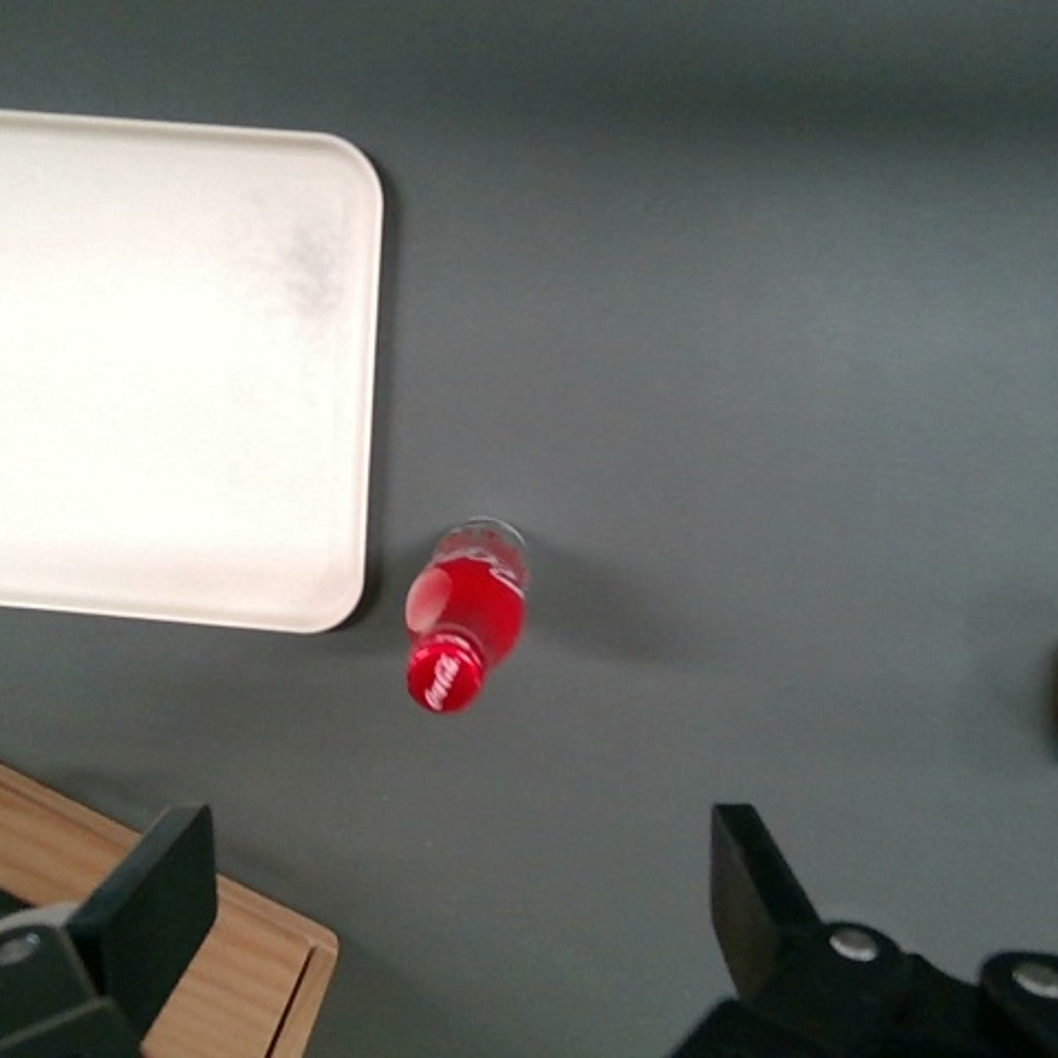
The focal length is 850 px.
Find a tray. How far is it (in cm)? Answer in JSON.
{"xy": [82, 336], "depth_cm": 45.6}
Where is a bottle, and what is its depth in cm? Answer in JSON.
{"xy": [463, 616], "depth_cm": 32.6}
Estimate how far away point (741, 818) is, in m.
0.130
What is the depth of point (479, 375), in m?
0.456
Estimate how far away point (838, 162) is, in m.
0.432
